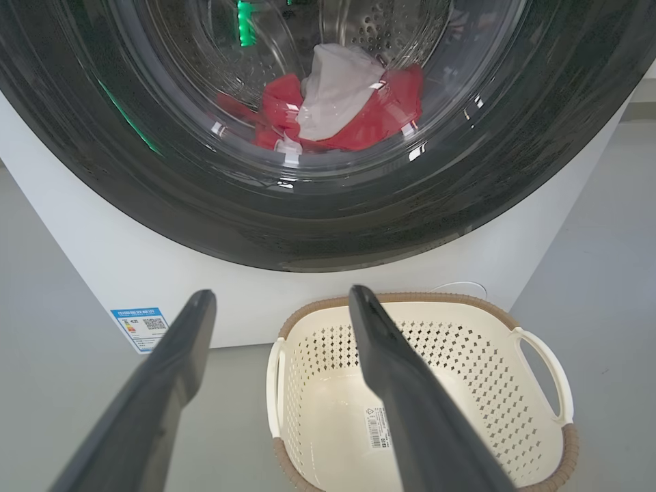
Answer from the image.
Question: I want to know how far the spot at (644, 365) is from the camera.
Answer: 51.7 centimetres

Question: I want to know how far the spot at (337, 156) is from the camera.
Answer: 32.8 centimetres

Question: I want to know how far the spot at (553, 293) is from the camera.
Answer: 61.6 centimetres

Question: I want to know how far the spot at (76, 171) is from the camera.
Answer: 24.8 centimetres

